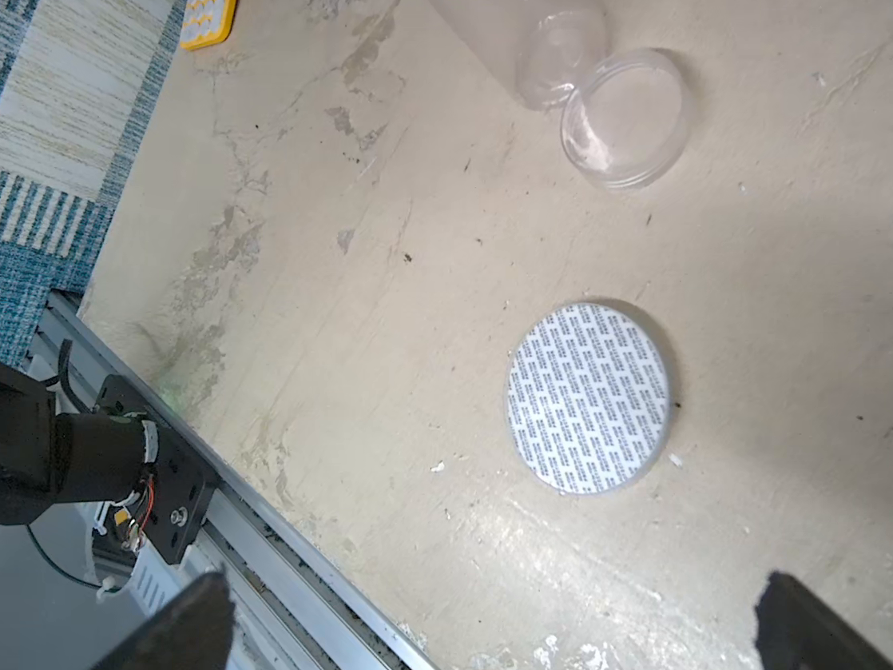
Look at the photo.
> With pixel columns counted from the left edge, is the round lid near (588,388)'s column minus the centre column positive or negative?
positive
> For a narrow frame that holds only half the photo, left or right, which half should go in so the round lid near (588,388) is included?
right
